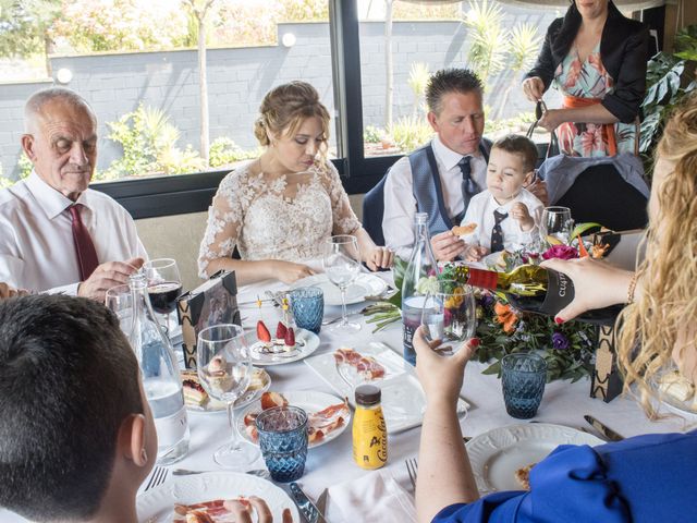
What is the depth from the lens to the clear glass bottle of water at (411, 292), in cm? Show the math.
Edges: (428, 222), (403, 358)
Actual size across the view ≈ 35.8 cm
Size in pixels = √((428 − 403)² + (358 − 222)²) = 138 px
Focal length ≈ 620 px
Depth = focal length × actual size ÷ size in pixels = 620 × 35.8 ÷ 138 = 160.8 cm
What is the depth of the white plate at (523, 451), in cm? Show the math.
Edges: (473, 476), (604, 440)
Actual size across the view ≈ 23.7 cm
Size in pixels = √((604 − 473)² + (476 − 440)²) = 136 px
Depth = focal length × actual size ÷ size in pixels = 620 × 23.7 ÷ 136 = 108.0 cm
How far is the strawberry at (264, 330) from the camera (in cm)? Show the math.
Edges: (258, 320), (267, 342)
Actual size across the view ≈ 6.0 cm
Size in pixels = √((267 − 258)² + (342 − 320)²) = 24 px
Depth = focal length × actual size ÷ size in pixels = 620 × 6.0 ÷ 24 = 155.0 cm
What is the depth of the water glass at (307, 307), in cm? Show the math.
Edges: (314, 286), (315, 333)
Actual size across the view ≈ 12.5 cm
Size in pixels = √((315 − 314)² + (333 − 286)²) = 47 px
Depth = focal length × actual size ÷ size in pixels = 620 × 12.5 ÷ 47 = 164.9 cm
